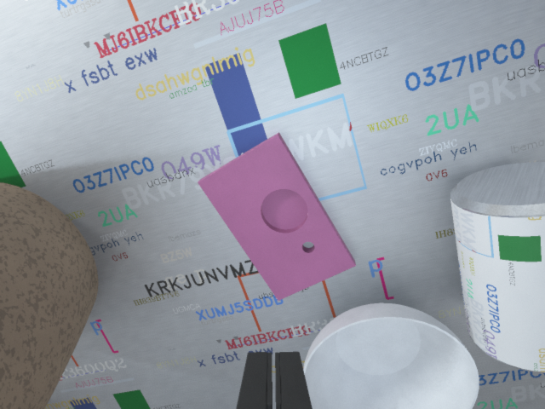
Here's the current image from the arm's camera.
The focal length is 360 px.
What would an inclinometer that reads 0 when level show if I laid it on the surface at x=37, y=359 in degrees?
Approximately 80 deg

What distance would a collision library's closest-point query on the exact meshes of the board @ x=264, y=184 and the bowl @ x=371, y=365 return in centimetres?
Approximately 2.7 centimeters

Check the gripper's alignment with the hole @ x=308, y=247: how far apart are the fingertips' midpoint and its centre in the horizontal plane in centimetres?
Approximately 4.9 centimeters

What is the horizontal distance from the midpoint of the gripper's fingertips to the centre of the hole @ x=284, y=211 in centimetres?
Approximately 2.3 centimeters

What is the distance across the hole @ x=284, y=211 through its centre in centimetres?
Approximately 3.4 centimeters

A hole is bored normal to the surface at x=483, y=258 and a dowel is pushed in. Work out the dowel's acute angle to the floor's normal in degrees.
Approximately 57 deg

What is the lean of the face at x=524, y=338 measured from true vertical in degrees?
Approximately 62 deg

